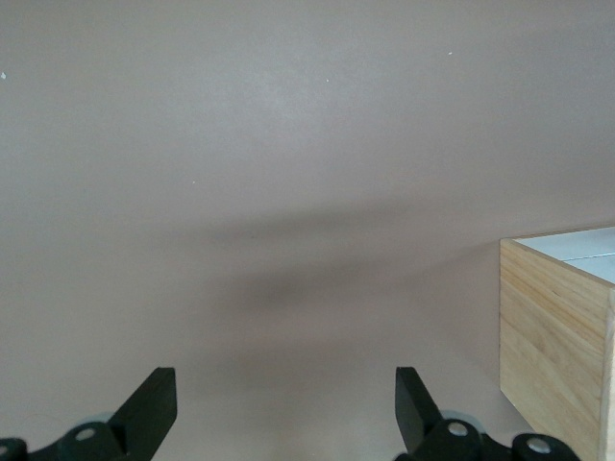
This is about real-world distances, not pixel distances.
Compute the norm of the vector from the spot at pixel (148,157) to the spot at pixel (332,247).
0.278 m
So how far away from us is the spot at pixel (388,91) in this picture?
0.485 m
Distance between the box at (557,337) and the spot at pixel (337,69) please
0.427 m
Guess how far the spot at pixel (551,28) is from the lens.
0.474 m
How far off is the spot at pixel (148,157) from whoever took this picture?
0.493 m
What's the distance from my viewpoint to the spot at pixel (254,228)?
0.522 m
